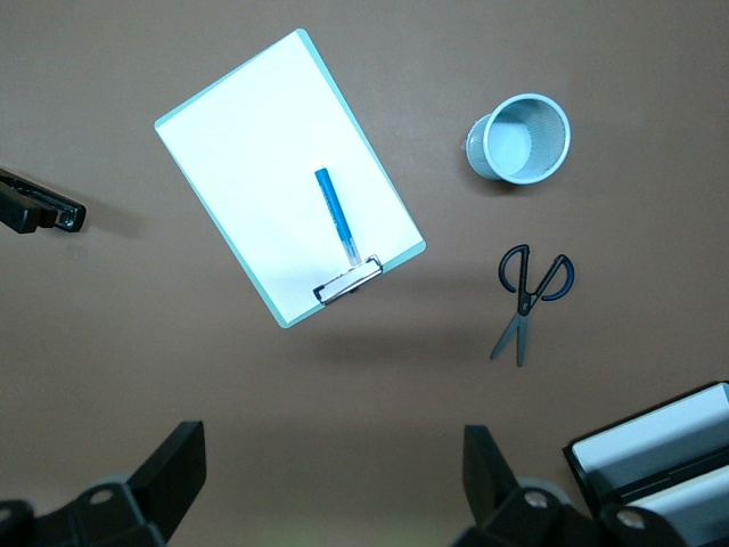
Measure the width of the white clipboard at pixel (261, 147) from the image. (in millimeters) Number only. 221
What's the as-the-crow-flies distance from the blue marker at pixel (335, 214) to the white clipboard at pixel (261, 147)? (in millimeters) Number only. 126
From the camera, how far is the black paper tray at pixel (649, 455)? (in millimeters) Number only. 589
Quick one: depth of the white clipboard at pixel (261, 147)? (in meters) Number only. 0.550
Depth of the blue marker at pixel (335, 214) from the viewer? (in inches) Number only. 21.6
